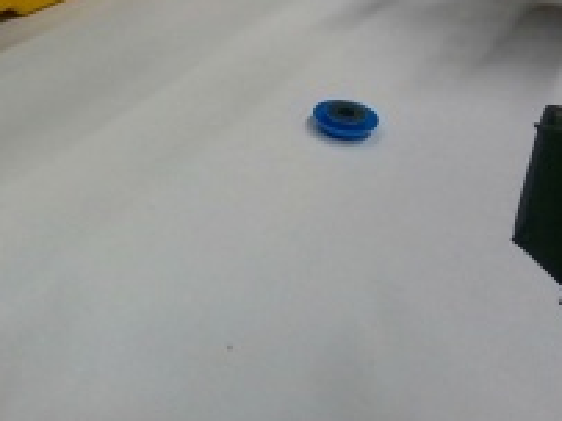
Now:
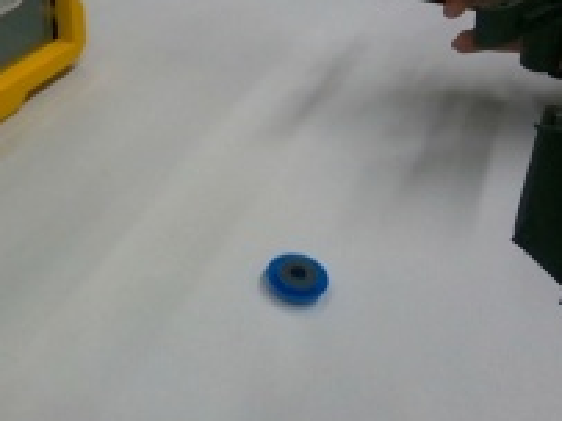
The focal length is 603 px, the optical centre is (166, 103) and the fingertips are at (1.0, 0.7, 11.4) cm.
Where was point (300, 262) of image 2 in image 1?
[349, 106]
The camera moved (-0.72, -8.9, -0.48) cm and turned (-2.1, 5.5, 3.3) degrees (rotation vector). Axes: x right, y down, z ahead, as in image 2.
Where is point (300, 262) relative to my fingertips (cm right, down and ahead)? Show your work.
Match in image 1: (349, 106)
Lens distortion: small
Without the rotation = (349, 106) rotated by (2.1, -5.5, -3.3) degrees = (287, 75)
Shift in y = 75 - 262 = -187 px
Pixels from centre = 75 - 103 = -28 px
Depth = (focal length * move down - pixels from centre * move ahead) / shift = (603 * (-8.9) - (-28) * (-0.48)) / (-187) = (-5366.7 - 13.44) / (-187) = -5380.14 / (-187) = 28.8 cm
Right of the camera = (x - centre x) * depth / focal length = (300 - 166) * 28.8 / 603 = 6.4 cm
Down from the camera = (y - centre y) * depth / focal length = (262 - 103) * 28.8 / 603 = 7.6 cm
From the fingertips = (right, down, depth) - fingertips = (6.4, 7.6, 28.8) - (1.0, 0.7, 11.4) = (5.4, 6.9, 17.4) cm
Between the fingers? no
